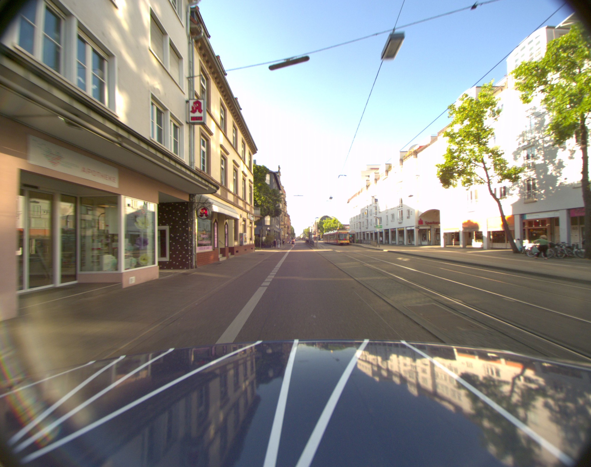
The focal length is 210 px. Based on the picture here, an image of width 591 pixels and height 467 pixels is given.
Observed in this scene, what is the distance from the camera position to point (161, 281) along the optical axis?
7.79 metres

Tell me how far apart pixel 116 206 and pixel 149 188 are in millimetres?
1394

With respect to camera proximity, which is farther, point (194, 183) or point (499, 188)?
point (499, 188)

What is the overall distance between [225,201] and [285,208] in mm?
54929

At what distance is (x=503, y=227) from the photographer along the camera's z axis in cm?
1757

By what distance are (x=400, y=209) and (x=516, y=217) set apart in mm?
21596

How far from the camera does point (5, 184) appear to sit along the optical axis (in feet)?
11.8

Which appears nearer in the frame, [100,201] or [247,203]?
[100,201]

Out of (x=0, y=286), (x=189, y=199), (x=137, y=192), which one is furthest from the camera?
(x=189, y=199)

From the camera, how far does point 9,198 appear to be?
367 centimetres

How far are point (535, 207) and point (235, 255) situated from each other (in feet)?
85.0

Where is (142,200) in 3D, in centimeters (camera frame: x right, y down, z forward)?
(-507, -116, 683)

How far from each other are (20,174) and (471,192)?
1296 inches

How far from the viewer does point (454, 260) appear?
14.5 m

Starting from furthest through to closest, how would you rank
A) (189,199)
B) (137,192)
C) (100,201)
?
(189,199), (137,192), (100,201)

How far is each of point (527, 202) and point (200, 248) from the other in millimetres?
27255

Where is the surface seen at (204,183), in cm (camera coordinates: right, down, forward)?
(-348, -196, 784)

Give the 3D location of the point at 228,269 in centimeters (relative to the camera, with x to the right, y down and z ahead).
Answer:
(-360, 177, 1096)

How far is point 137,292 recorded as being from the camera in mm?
6215

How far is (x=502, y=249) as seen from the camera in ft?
78.7

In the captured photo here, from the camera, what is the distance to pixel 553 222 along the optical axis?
19.2 metres

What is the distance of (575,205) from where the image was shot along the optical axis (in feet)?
50.4

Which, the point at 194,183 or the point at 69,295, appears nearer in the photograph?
the point at 69,295
